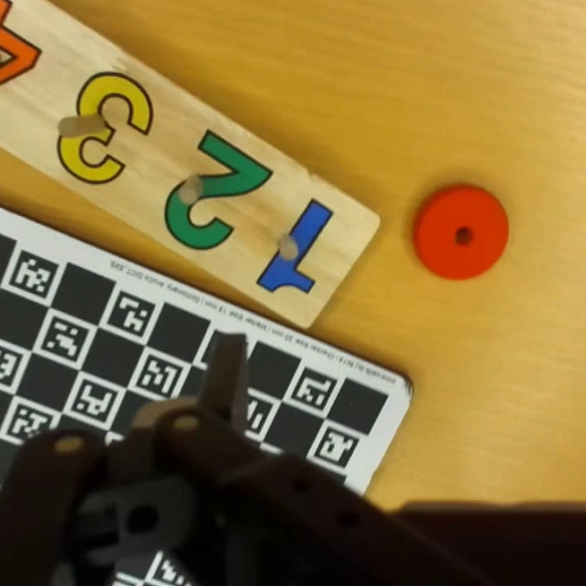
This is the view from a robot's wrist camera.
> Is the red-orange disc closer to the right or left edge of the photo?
right
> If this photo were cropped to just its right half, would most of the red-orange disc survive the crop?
yes
